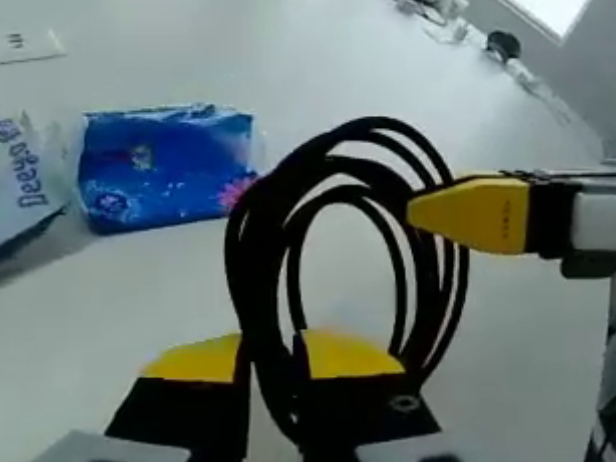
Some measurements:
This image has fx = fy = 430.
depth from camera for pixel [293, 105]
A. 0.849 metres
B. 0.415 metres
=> B. 0.415 metres
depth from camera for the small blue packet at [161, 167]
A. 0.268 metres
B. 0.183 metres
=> A. 0.268 metres
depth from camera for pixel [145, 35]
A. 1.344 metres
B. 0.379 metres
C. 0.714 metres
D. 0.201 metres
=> B. 0.379 metres
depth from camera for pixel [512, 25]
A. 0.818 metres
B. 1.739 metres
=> B. 1.739 metres
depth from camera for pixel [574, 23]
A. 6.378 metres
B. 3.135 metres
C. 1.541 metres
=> C. 1.541 metres
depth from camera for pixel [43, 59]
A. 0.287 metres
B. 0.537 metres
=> A. 0.287 metres
